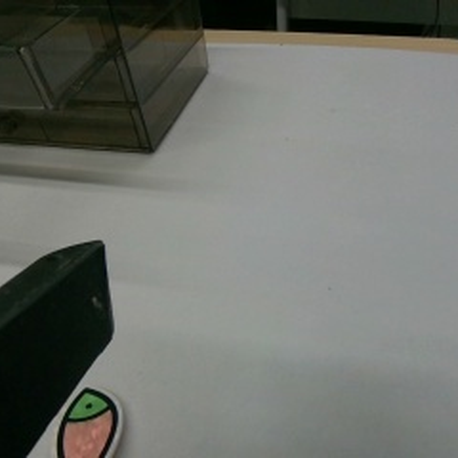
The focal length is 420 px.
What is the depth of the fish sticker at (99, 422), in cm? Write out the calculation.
True size ≈ 2.2 cm
Opposite edges: (62, 422), (121, 422)
Size in pixels = 121 - 62 = 59 px
Distance from the camera = focal length × true size / size in pixels = 420 × 2.2 / 59 = 15.7 cm
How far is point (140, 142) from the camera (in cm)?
28.3
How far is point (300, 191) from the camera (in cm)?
25.3
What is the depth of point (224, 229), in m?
0.232
